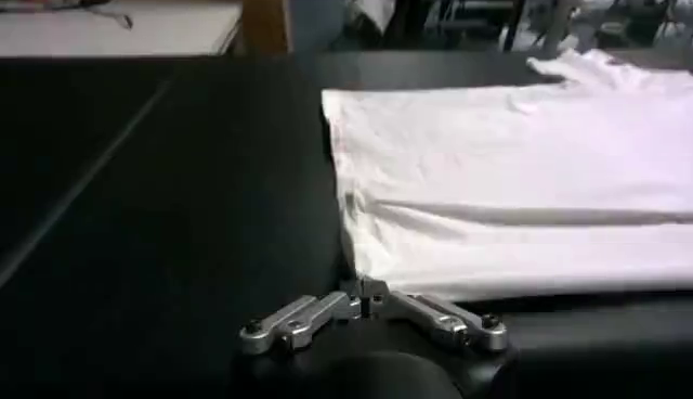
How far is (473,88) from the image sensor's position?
0.539m

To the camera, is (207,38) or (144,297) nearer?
(144,297)

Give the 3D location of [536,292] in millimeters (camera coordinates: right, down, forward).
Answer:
(128, 62, 237)

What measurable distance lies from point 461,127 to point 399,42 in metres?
1.430

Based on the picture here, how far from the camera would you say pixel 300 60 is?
2.070 ft

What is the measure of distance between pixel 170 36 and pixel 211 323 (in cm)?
75.5

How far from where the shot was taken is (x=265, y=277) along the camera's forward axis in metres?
0.266

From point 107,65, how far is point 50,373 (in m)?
0.566

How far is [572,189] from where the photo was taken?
322 millimetres

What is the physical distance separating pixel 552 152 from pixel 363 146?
201 mm

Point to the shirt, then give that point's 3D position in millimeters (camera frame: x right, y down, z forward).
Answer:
[508,184], at (151, -14, 326)

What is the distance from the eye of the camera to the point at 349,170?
0.354 m

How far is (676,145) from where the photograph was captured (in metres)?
0.385

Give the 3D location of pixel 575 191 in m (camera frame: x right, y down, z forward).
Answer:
(0.208, -0.007, 0.319)

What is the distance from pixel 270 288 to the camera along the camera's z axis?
0.257 metres

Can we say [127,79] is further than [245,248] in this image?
Yes

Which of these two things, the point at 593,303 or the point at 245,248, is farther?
the point at 245,248

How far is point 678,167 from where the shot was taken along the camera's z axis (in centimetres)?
34.7
